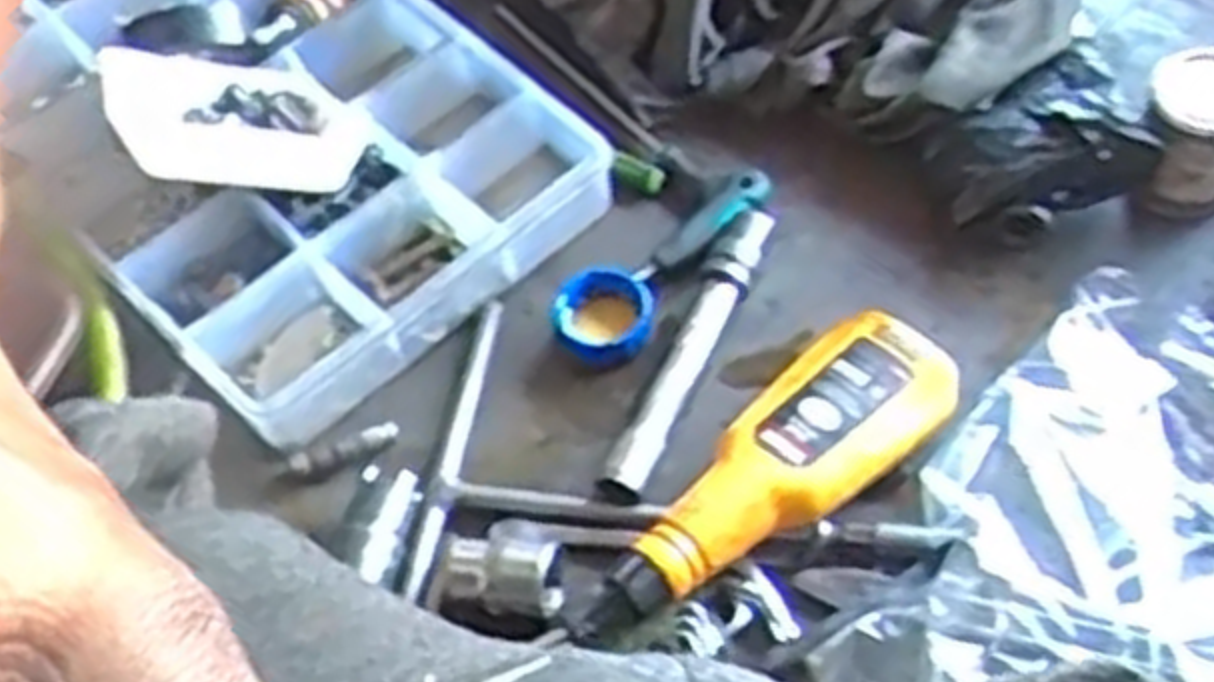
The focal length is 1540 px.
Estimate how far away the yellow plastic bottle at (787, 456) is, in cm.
61.6
